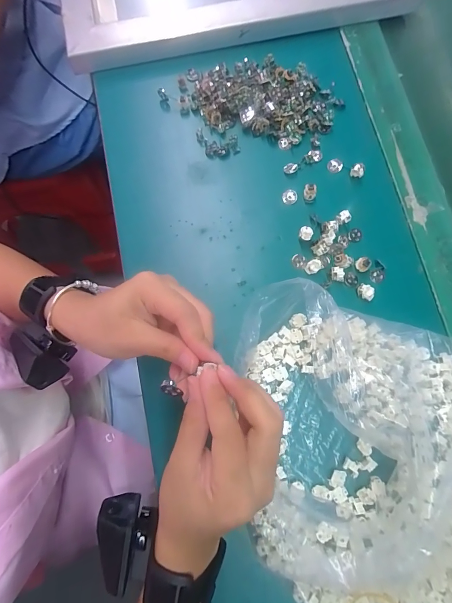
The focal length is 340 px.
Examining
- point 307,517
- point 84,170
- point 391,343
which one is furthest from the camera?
point 84,170

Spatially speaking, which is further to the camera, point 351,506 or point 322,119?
point 322,119

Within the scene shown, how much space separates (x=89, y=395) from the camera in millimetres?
434

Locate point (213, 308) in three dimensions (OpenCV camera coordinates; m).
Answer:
(-0.013, 0.007, 0.350)

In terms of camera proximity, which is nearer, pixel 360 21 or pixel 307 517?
pixel 307 517

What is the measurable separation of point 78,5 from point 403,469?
0.599 m

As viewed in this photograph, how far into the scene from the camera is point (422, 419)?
31.4 cm

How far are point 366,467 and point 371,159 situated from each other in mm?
319

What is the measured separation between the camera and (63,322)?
0.861 feet

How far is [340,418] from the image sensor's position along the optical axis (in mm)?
320

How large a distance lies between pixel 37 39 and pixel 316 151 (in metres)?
0.480

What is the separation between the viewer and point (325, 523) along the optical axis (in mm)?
288

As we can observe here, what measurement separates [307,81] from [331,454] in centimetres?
40.3

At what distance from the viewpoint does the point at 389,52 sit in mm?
409

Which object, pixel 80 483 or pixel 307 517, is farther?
pixel 80 483

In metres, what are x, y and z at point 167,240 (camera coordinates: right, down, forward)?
(-0.062, -0.066, 0.364)

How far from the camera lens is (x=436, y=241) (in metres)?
0.358

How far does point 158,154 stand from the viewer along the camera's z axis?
1.265 feet

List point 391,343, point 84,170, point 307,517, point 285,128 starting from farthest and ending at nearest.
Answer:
1. point 84,170
2. point 285,128
3. point 391,343
4. point 307,517

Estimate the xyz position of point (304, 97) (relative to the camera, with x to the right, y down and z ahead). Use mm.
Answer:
(89, -232, 389)

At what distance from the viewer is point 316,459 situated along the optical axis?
1.032 ft

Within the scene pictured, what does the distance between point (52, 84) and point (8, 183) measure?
224mm

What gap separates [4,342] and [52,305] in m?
0.083
